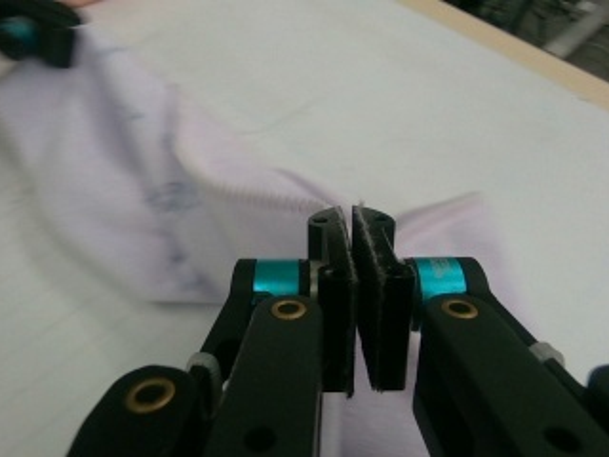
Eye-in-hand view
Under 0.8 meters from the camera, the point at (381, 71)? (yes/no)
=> Yes
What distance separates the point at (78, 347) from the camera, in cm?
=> Somewhere near 18.9 centimeters.
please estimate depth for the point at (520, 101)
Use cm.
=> 30.9 centimeters, roughly.
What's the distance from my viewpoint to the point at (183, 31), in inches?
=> About 13.3 inches from the camera.
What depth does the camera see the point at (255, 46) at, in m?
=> 0.330 meters.
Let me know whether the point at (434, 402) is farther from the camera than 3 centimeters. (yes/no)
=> Yes
